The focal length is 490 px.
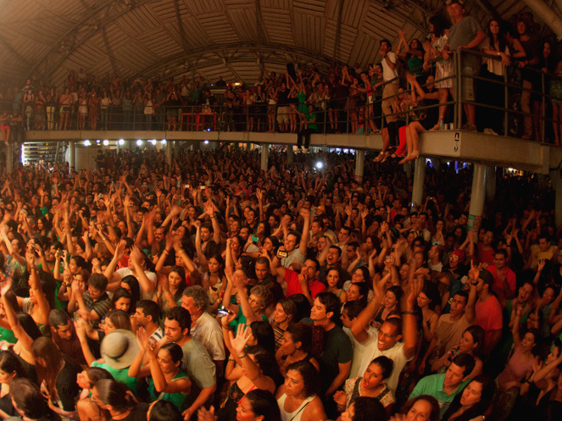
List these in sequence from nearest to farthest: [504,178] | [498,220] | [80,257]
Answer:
[80,257]
[498,220]
[504,178]

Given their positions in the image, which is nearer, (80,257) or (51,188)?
(80,257)

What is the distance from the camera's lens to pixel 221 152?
19.9m

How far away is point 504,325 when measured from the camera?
4.02 m

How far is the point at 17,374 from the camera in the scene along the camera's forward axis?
280 cm

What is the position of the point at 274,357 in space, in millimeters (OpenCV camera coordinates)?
(-40, 849, 2842)

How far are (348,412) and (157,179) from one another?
443 inches

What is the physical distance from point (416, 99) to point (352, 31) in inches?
438

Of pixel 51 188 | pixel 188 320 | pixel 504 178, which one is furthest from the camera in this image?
pixel 504 178

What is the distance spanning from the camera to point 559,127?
6065 mm

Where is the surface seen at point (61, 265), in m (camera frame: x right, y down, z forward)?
(-2.23, 0.56, 4.96)

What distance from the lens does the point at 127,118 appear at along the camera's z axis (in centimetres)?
1683

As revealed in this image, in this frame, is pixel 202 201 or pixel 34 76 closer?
pixel 202 201

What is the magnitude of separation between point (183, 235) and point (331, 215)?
9.01 ft

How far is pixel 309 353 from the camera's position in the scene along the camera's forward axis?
2.94 m

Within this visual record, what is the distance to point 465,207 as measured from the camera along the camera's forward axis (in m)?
8.77

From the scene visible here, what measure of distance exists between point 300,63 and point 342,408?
742 inches

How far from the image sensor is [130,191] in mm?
8899

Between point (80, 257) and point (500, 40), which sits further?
point (500, 40)

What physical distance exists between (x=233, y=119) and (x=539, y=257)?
11320 millimetres

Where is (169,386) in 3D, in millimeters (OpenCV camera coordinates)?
(-633, 1003, 2784)

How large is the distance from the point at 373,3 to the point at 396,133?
9271 mm

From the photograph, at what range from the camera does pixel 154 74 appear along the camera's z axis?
22.1 meters
